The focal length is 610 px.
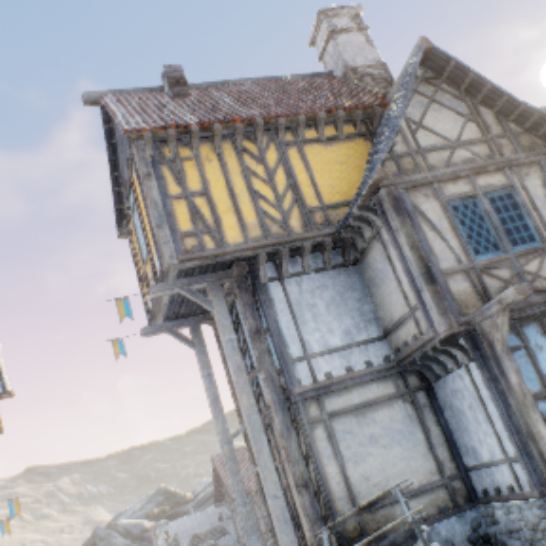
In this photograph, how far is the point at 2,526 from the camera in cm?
1948

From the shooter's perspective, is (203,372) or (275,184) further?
(203,372)

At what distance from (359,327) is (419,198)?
309 centimetres

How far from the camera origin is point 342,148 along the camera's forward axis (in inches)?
564

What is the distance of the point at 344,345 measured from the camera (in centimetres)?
1289

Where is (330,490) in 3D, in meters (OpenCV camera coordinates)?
(1.09, 3.98, 11.68)

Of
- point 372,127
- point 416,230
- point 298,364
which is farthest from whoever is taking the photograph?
point 372,127

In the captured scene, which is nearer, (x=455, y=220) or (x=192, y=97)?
(x=455, y=220)

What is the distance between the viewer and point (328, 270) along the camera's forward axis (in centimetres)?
1355

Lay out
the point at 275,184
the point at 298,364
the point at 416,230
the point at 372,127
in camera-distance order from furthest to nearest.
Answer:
the point at 372,127 > the point at 275,184 > the point at 298,364 > the point at 416,230

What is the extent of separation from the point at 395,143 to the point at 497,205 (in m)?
2.50

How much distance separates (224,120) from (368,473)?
7.86 m

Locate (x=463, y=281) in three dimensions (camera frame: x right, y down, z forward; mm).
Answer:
(3570, 110, 11414)

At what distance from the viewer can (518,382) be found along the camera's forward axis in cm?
1045

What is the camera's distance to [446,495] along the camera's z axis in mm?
12209

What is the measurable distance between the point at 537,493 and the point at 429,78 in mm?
8527

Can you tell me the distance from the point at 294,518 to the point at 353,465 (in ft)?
8.03

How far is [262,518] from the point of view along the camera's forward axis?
129 ft

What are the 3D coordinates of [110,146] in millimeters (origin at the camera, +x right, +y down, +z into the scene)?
(-4335, -3440, 16017)

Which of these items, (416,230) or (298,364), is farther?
(298,364)

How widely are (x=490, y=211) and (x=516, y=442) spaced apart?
4.37 metres

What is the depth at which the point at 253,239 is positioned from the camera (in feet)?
41.7

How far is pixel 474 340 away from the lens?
11.2 meters
